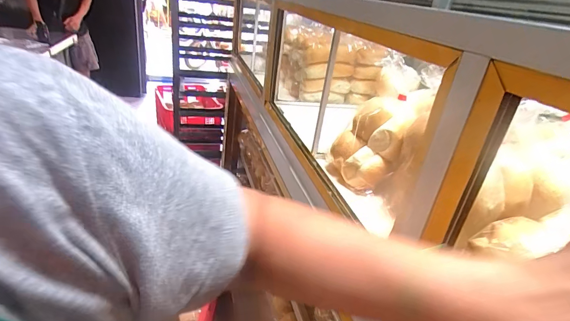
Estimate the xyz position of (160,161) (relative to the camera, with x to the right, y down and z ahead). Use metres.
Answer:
(-0.073, 0.001, 0.190)

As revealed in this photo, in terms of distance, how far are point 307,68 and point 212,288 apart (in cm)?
71.1

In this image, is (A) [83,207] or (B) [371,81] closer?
(A) [83,207]

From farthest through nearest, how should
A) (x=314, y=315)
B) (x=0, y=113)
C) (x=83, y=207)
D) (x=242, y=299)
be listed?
(x=242, y=299) > (x=314, y=315) > (x=83, y=207) > (x=0, y=113)

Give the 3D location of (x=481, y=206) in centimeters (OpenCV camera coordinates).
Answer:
(19.9, 4.7, 33.7)

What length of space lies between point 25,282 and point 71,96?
82 millimetres

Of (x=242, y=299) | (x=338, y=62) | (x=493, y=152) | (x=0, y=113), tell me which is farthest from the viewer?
(x=242, y=299)

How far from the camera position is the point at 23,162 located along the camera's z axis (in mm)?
130

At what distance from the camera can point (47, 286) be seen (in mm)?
139

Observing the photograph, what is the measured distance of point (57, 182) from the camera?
0.459 ft

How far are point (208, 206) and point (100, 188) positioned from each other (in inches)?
3.36

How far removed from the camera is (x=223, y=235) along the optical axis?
0.235 meters

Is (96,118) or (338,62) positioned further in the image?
(338,62)

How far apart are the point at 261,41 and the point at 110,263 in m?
1.620

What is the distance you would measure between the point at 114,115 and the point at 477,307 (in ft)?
0.732

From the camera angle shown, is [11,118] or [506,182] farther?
[506,182]

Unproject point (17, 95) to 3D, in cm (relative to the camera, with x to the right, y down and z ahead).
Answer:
(-11.0, -2.7, 13.3)

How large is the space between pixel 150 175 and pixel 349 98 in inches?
32.18

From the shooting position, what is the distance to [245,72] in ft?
3.530

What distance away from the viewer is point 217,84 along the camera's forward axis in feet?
7.110

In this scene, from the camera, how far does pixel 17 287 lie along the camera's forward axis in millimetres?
131

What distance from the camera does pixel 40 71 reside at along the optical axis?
0.482 feet

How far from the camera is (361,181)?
0.522m
